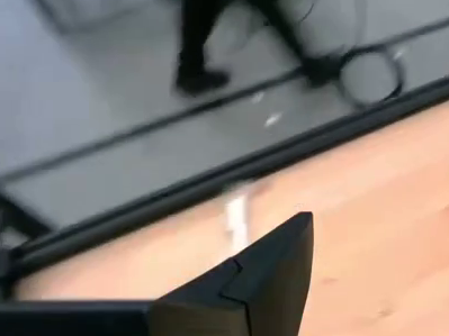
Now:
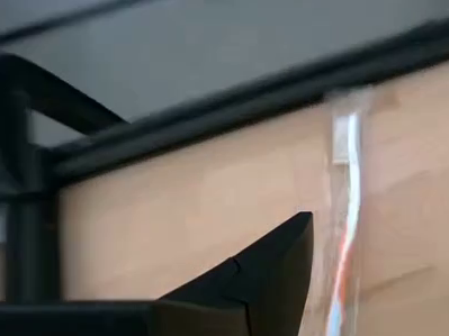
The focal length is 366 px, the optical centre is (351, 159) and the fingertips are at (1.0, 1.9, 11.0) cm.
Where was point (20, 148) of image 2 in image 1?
out of view
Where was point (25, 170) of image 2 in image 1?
out of view
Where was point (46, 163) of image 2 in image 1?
[11, 257]
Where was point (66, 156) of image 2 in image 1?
[25, 252]
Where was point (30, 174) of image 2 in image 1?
out of view
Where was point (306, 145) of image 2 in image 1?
[206, 225]
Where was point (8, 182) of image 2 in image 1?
out of view
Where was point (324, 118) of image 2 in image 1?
[217, 207]
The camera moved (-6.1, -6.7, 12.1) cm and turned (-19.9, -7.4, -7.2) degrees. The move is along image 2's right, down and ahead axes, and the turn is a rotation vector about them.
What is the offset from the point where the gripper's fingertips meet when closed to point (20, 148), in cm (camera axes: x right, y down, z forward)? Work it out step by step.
Match in image 1: out of view, so can't triangulate
Depth ≈ 21.9 cm
Right of the camera ≈ -20.1 cm
Down from the camera ≈ -0.7 cm
Offset = (right, down, depth) − fingertips = (-20.1, -0.7, 21.9) − (1.0, 1.9, 11.0) = (-21.1, -2.6, 10.9) cm
Between the fingers? no
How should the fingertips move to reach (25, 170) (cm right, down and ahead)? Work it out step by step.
Match in image 1: out of view, so can't triangulate
Depth ≈ 21.6 cm
Right of the camera ≈ -19.5 cm
Down from the camera ≈ 0.6 cm
Offset = (right, down, depth) − fingertips = (-19.5, 0.6, 21.6) − (1.0, 1.9, 11.0) = (-20.5, -1.3, 10.6) cm
Between the fingers? no
